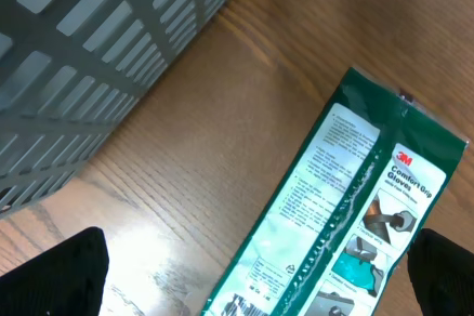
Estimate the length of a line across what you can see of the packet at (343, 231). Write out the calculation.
Physical size ≈ 12.8 cm
Edge pixels: (276, 191), (395, 263)
Apparent size = √((395 - 276)² + (263 - 191)²) = 139 px
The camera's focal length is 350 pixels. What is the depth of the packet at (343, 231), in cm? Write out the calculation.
Distance = focal length × physical size / apparent size = 350 × 12.8 / 139 = 32.2 cm
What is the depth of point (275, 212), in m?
0.323
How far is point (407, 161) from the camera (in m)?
0.334
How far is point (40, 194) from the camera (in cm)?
25.3
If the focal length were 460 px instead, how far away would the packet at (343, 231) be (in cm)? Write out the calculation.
Distance = focal length × physical size / apparent size = 460 × 12.8 / 139 = 42.4 cm
